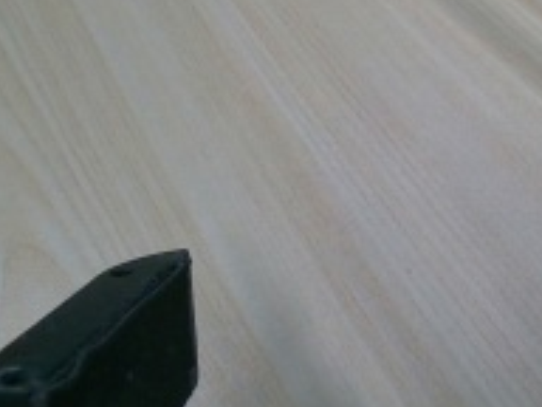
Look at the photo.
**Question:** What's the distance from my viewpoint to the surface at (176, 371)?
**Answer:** 86 mm

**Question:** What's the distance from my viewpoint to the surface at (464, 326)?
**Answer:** 122 mm

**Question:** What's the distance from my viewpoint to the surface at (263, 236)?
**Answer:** 144 mm

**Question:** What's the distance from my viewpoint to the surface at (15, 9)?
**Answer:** 207 mm

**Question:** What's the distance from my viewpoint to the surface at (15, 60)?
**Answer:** 194 mm

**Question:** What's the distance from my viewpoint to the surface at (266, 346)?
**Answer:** 128 mm

